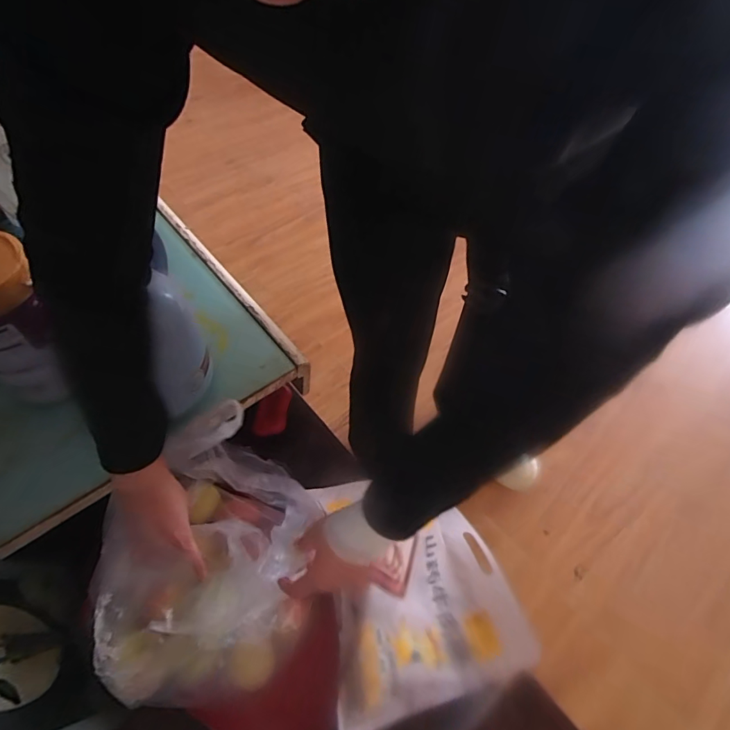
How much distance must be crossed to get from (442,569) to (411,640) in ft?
0.449

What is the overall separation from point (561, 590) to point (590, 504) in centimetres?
24.3

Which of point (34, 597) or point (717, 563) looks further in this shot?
point (717, 563)

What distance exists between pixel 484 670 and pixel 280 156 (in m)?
1.788

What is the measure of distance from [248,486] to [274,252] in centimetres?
114.7

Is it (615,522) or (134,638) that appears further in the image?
(615,522)

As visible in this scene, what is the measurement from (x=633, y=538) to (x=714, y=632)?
24.2cm

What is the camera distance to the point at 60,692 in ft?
1.628

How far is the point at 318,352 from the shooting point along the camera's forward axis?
136.5 centimetres

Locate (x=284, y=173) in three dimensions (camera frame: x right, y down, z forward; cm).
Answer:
(-32.1, -76.3, 175.4)

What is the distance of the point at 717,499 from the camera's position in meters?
1.226

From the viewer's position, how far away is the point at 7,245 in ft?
1.629

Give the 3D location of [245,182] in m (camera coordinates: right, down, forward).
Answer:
(-0.454, -0.694, 1.681)

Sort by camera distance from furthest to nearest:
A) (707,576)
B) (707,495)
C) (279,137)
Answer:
(279,137) → (707,495) → (707,576)

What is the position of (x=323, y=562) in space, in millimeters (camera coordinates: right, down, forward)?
(-42, 198, 442)

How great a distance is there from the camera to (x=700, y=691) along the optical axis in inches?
37.66

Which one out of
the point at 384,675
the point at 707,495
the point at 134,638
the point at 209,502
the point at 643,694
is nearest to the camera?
the point at 134,638

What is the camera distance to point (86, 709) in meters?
0.508

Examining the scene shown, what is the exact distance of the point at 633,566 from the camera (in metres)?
1.100

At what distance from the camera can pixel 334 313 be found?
1428 mm

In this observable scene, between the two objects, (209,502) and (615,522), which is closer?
(209,502)

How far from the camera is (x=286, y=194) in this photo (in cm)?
172.9

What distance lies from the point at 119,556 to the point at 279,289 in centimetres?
110.1
